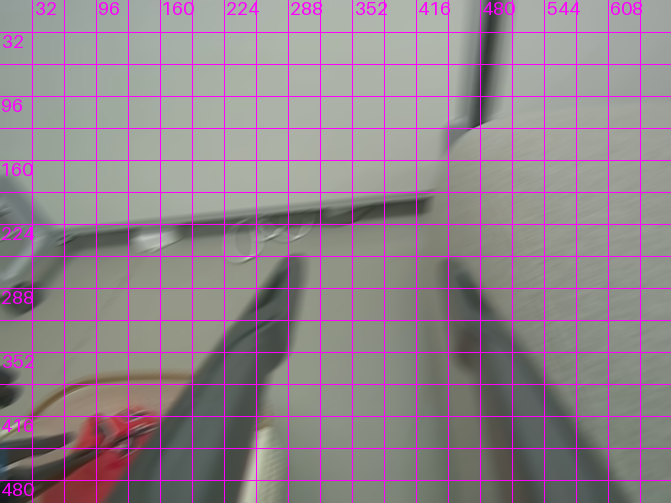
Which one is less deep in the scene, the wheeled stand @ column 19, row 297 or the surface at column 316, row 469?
The surface at column 316, row 469 is the nearer one.

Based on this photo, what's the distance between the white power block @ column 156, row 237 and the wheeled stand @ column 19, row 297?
Approximately 0.282 metres.

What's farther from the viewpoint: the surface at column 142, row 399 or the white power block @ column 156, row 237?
The white power block @ column 156, row 237 is farther.

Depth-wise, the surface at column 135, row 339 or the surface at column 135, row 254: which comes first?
The surface at column 135, row 339 sits closer.

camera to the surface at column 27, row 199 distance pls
Its depth is about 0.789 metres.

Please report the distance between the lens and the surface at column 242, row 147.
0.690 metres from the camera.

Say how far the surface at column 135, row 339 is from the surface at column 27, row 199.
approx 0.431 metres

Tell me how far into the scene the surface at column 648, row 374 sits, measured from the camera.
Around 0.140 metres.

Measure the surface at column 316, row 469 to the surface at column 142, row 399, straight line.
I'd say 0.236 metres.

